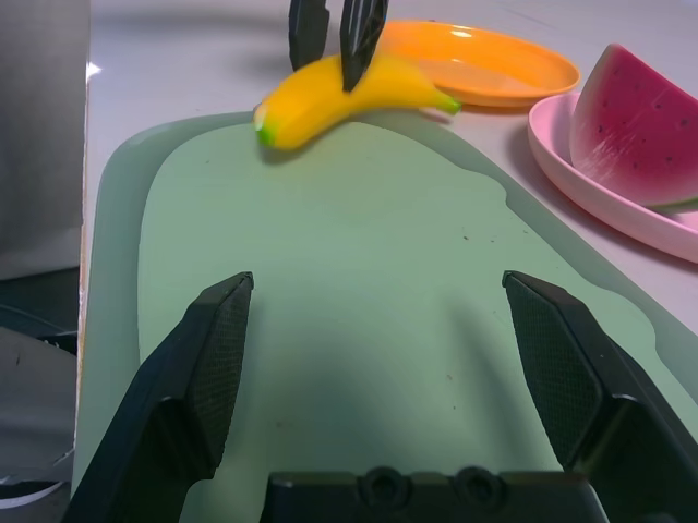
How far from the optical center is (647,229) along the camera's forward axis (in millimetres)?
201

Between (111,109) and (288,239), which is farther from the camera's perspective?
(111,109)

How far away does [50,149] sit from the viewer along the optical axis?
3.405ft

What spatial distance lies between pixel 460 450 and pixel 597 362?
0.061 m

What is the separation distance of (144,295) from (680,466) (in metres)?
0.160

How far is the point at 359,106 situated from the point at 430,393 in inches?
7.54

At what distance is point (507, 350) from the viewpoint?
6.29 inches

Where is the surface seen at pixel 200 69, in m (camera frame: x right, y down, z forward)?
(-0.118, -0.158, 0.352)

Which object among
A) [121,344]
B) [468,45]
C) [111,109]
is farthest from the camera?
[468,45]

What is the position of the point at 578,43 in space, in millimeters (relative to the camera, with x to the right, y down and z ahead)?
(298, -277, 538)

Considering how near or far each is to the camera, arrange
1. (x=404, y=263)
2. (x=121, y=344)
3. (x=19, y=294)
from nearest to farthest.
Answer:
(x=121, y=344), (x=404, y=263), (x=19, y=294)

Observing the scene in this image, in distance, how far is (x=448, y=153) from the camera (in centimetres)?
27.7

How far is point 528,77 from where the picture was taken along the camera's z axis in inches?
16.06

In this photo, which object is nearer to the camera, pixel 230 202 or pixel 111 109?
pixel 230 202

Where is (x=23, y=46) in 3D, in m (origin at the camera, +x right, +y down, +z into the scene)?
(-0.663, -0.446, 0.882)

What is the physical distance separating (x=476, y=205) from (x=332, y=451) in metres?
0.157

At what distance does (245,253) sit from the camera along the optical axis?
7.30 inches

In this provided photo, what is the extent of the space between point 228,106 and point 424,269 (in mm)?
201

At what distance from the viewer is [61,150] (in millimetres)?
1051

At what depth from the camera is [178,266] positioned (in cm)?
17.4

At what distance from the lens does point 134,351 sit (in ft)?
0.468

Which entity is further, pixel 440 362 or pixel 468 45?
pixel 468 45

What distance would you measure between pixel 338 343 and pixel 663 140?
194mm
